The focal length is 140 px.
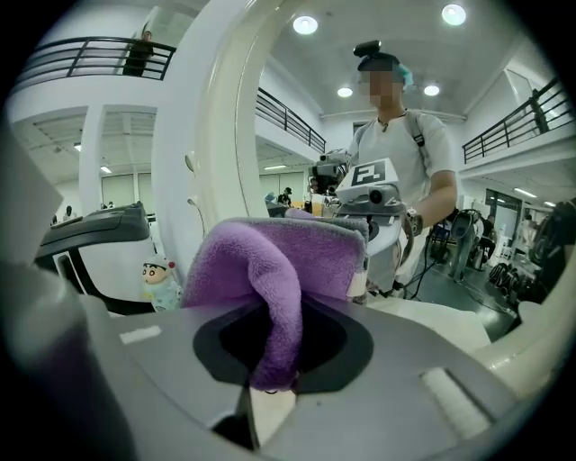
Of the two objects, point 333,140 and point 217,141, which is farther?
point 333,140

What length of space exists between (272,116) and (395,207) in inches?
151.83

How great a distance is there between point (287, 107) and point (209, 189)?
440.4 centimetres

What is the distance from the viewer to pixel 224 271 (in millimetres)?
91

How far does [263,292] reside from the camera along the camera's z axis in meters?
0.080

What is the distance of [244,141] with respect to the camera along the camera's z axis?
15.3 centimetres

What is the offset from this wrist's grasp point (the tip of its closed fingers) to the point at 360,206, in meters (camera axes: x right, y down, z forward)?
(0.115, -0.082, 0.081)

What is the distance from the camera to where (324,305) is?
7.6cm

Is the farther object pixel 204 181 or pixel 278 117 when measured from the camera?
pixel 278 117

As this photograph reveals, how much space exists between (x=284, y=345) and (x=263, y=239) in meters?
0.075

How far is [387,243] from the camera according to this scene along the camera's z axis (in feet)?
0.402

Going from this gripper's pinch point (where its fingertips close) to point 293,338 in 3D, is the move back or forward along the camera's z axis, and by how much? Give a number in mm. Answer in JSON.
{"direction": "back", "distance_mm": 30}

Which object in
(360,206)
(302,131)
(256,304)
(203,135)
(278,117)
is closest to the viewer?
(256,304)

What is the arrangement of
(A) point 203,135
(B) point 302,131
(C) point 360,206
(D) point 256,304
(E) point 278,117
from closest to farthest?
1. (D) point 256,304
2. (A) point 203,135
3. (C) point 360,206
4. (E) point 278,117
5. (B) point 302,131

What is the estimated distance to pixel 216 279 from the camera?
9.0 cm

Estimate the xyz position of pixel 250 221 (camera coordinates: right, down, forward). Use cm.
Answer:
(-2.7, -0.4, 9.7)

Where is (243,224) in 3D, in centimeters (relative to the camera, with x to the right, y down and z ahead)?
(-3.2, -0.1, 9.6)

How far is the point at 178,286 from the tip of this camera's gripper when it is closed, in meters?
0.337

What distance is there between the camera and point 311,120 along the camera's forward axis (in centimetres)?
408.3

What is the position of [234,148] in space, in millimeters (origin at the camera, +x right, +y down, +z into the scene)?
(-64, -94, 145)

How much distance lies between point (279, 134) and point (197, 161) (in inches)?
148.73

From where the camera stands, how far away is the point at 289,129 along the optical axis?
339.9 cm

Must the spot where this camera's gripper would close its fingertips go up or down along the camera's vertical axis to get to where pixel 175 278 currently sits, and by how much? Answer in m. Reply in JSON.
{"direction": "down", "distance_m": 0.083}

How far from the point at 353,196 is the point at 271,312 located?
7.90 inches

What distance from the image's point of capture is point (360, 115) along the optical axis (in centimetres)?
403.9

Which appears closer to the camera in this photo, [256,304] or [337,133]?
[256,304]
